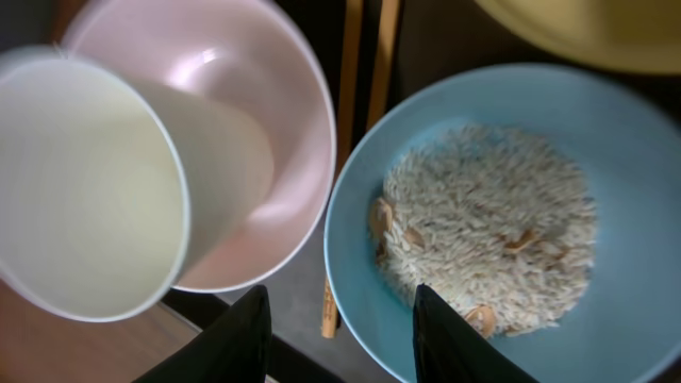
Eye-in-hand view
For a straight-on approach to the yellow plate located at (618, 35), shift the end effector 109 millimeters right and 70 millimeters up.
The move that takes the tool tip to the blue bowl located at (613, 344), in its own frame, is 106 millimeters right, 38 millimeters down and 24 millimeters forward.
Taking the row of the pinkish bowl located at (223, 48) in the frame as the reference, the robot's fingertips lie below it.
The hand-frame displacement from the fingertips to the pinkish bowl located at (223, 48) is 53 millimeters left, 65 millimeters up and 99 millimeters forward.
